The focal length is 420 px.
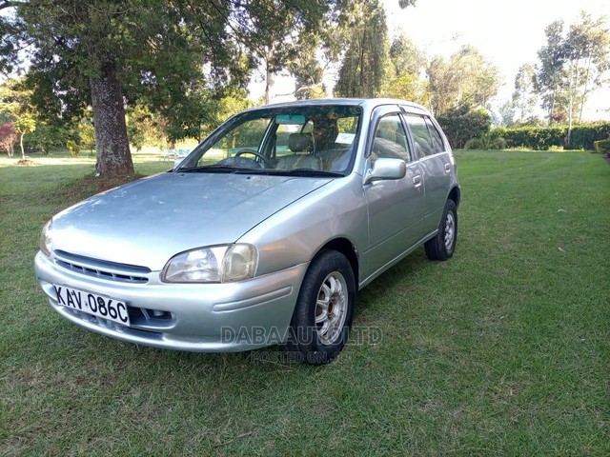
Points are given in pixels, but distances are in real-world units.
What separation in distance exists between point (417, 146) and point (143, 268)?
106 inches

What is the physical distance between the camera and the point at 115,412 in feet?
6.89

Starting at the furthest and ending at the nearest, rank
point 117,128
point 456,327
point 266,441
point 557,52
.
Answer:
1. point 557,52
2. point 117,128
3. point 456,327
4. point 266,441

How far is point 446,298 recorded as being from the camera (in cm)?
343

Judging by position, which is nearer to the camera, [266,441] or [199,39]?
[266,441]

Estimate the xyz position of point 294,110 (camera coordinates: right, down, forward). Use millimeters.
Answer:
(-82, -966, 3447)

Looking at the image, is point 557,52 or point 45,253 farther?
point 557,52

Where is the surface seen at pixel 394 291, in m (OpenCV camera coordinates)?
(0.76, 0.54, 3.59)

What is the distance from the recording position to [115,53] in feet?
23.3

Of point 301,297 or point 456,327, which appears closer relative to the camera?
point 301,297

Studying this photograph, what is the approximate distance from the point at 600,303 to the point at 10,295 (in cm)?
475

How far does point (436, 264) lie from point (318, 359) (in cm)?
231

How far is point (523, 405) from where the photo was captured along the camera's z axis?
6.97 ft

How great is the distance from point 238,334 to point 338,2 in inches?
424

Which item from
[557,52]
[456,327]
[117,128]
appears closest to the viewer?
[456,327]

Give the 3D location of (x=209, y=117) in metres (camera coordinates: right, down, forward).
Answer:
(-2.46, -2.85, 10.77)

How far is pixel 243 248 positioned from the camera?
6.38 ft

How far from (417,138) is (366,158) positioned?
1207 mm

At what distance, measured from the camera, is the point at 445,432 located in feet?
6.42

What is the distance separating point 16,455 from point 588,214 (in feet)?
23.5

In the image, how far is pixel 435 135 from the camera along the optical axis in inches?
171

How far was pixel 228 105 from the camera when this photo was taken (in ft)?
67.2

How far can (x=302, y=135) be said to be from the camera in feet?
10.7
